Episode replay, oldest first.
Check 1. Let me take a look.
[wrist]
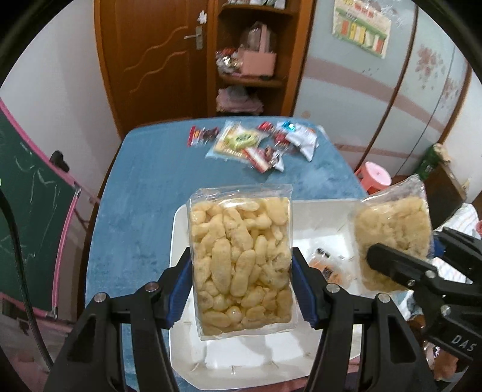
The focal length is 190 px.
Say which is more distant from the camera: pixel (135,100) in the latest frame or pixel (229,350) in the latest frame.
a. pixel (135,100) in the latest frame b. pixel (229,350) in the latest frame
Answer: a.
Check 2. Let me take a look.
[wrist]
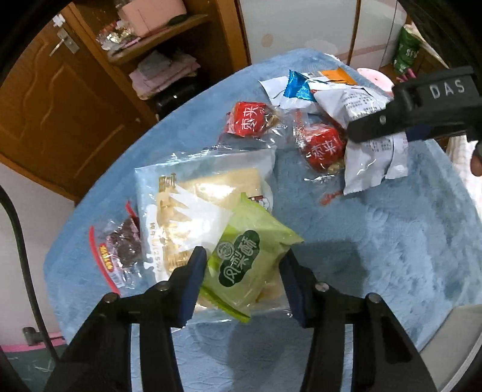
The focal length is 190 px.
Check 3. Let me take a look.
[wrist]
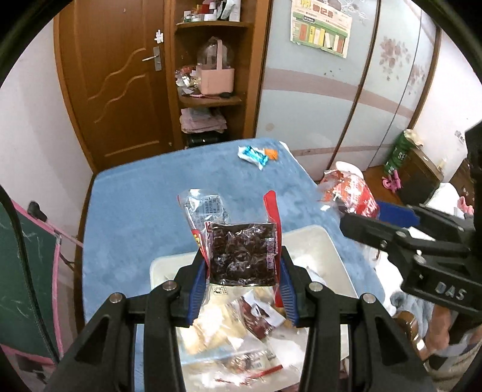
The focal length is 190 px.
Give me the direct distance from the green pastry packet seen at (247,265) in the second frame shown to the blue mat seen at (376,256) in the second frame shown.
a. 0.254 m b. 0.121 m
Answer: b.
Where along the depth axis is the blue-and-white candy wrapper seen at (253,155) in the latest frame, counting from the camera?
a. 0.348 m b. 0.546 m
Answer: b.
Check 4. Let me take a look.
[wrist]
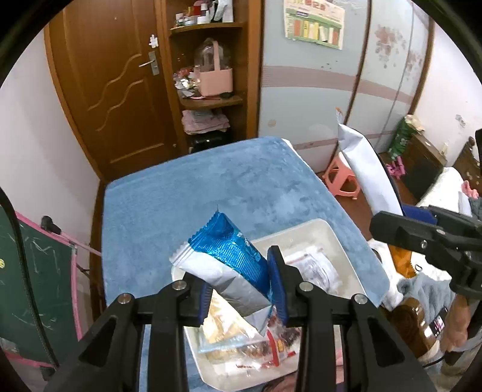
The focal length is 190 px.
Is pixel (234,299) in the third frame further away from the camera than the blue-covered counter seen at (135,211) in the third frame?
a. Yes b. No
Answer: b.
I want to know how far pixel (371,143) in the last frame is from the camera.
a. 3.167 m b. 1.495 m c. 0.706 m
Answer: b.
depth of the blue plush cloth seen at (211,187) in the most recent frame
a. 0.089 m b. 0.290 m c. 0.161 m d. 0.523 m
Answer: d.
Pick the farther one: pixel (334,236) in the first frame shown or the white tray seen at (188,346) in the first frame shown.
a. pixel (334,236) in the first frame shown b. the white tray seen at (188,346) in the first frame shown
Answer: a.
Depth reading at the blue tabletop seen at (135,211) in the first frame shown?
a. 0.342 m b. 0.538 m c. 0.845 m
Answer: a.
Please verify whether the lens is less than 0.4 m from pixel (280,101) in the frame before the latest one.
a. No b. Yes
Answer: a.
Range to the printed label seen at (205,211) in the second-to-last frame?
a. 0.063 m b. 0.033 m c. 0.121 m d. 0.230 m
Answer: c.
